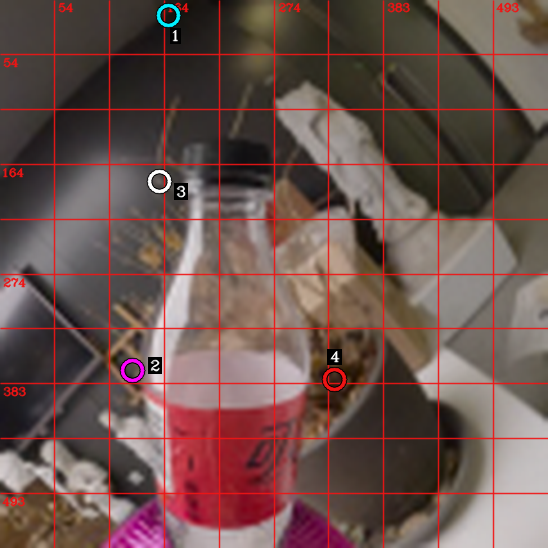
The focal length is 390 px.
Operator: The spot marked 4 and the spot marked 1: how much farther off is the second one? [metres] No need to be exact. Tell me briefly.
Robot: Something like 2.0m.
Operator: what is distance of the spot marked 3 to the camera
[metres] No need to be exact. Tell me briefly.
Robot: Maybe 2.4m.
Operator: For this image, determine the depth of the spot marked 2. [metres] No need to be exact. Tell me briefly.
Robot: Somewhere near 2.5m.
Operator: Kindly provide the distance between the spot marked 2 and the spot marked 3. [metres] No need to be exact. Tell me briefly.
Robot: The distance is about 1.3m.
